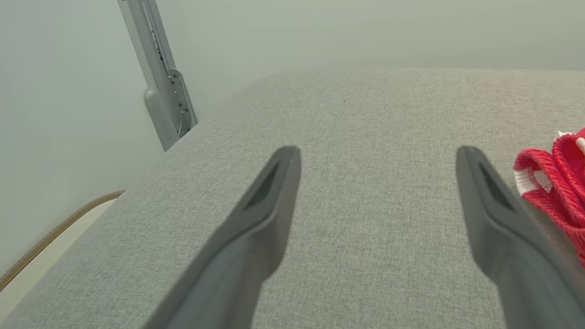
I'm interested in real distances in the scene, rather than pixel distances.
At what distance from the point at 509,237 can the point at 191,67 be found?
978mm

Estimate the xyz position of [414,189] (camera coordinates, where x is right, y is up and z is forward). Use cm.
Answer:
(9.4, -2.0, 29.5)

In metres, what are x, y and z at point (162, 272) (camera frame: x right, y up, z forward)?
(-0.086, -0.072, 0.288)

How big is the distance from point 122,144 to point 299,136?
0.550 m

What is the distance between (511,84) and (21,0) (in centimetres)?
68.6

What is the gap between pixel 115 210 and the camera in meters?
0.373

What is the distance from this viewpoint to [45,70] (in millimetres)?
658

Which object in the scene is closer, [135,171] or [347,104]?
[347,104]

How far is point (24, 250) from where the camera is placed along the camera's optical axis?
0.652 meters

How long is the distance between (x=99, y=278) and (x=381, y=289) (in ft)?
0.638

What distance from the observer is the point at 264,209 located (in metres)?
0.084

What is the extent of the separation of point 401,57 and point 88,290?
26.71 inches

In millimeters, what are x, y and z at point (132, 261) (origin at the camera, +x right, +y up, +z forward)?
(-111, -68, 304)

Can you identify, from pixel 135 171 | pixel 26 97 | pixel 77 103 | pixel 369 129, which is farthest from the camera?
pixel 135 171

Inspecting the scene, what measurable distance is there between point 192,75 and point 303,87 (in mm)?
561

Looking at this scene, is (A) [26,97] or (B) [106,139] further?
(B) [106,139]

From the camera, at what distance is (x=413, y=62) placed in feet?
2.558

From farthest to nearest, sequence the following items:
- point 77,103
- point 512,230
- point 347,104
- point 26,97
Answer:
point 77,103
point 26,97
point 347,104
point 512,230

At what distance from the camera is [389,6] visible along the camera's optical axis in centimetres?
73.3

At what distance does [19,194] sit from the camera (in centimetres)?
63.9

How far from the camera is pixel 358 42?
79.8 centimetres

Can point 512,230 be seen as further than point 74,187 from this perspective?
No

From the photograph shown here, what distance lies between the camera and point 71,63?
2.293 ft
